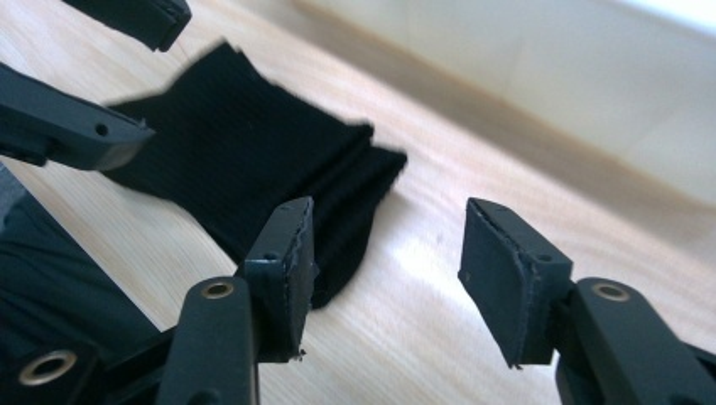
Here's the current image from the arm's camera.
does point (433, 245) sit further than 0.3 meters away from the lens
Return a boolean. False
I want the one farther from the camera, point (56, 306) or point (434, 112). Point (56, 306)
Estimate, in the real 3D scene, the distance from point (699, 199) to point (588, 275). 0.057 meters
